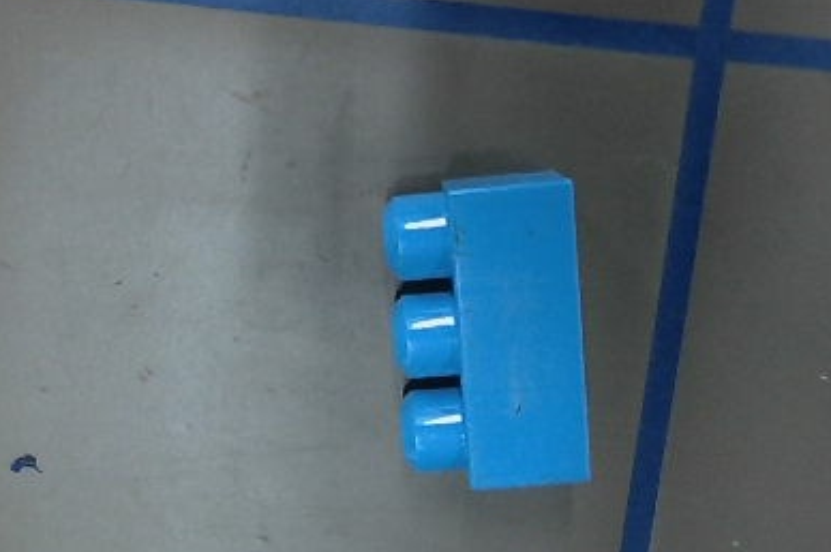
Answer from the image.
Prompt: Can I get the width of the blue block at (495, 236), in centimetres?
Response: It's about 5.6 centimetres across.

